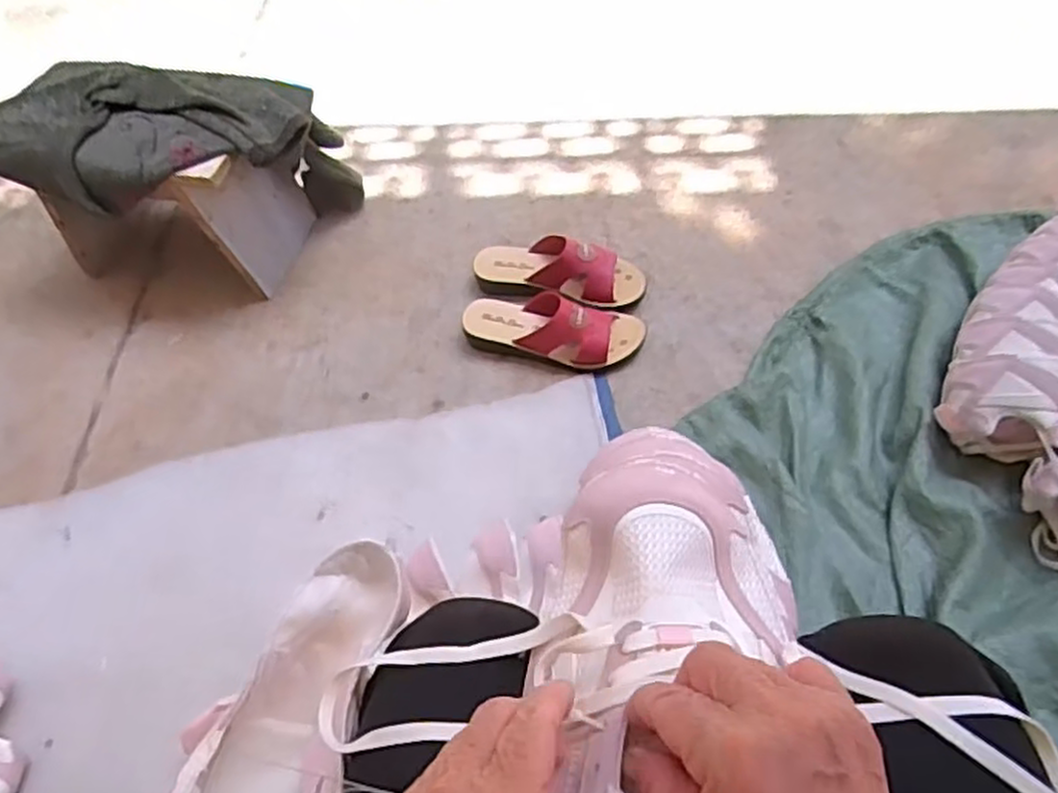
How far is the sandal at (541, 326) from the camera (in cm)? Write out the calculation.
Opposite edges: (465, 307), (641, 346)
True span ≈ 22.5 cm
Span in the image = √((641 - 465)² + (346 - 307)²) = 180 px
Focal length ≈ 750 px
Distance = focal length × true span / span in the image = 750 × 22.5 / 180 = 93.8 cm
